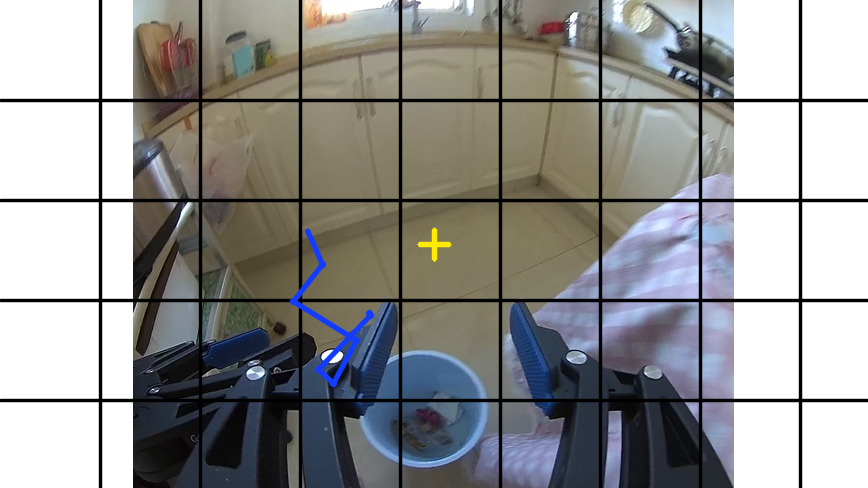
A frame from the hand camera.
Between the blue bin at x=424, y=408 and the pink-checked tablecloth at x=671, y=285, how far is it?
approximately 0.673 meters
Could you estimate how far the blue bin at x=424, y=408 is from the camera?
approximately 0.619 meters
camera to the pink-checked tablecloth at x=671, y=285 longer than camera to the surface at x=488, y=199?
no
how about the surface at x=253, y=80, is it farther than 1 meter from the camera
no
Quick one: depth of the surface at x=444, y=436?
approximately 0.552 meters
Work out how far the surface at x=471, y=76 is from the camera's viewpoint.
approximately 0.886 meters
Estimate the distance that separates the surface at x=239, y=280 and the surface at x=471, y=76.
approximately 1.062 meters
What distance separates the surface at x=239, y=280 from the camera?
approximately 0.652 meters
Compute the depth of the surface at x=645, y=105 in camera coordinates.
approximately 0.637 meters
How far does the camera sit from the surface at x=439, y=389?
approximately 0.630 meters
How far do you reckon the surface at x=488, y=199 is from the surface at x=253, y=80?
approximately 1.180 meters
